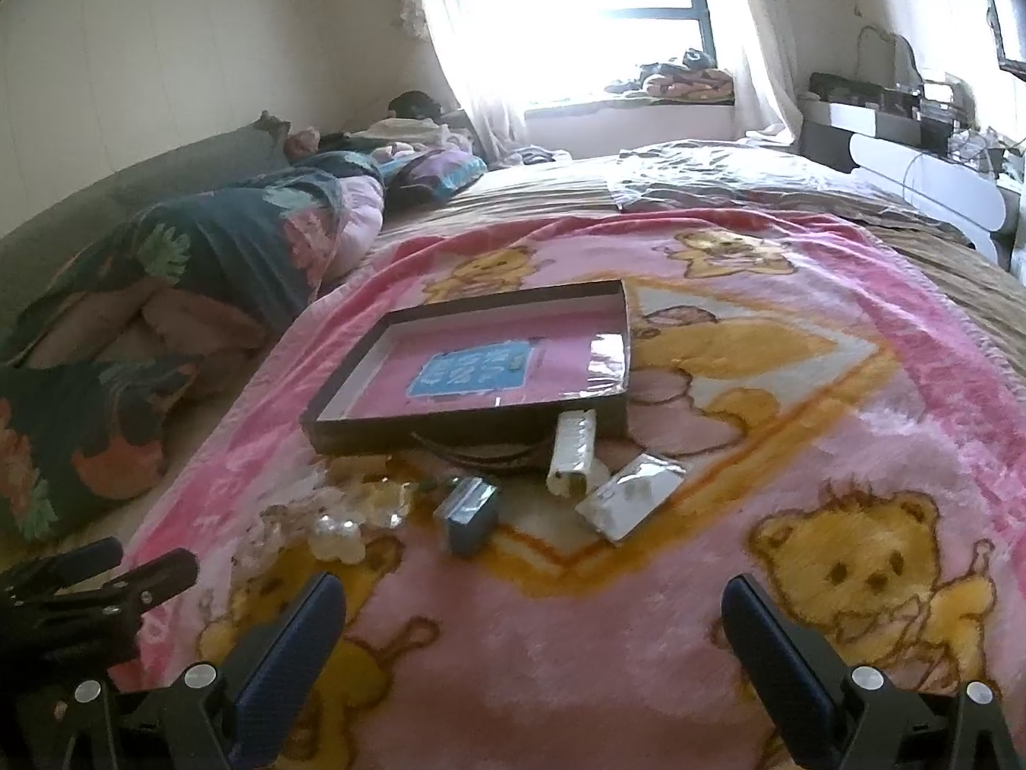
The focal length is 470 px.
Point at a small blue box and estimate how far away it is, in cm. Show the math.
Position in the image: (471, 514)
Edges: (447, 541), (493, 484)
Apparent size = √((493 − 447)² + (541 − 484)²) = 73 px
Physical size ≈ 4.8 cm
Depth = focal length × physical size ÷ apparent size = 470 × 4.8 ÷ 73 = 30.9 cm
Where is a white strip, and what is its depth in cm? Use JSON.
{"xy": [572, 451], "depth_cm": 30.4}
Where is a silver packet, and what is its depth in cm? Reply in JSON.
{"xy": [633, 497], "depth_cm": 28.9}
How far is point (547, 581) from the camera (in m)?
0.265
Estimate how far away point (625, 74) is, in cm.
222.9
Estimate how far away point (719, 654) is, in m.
0.211
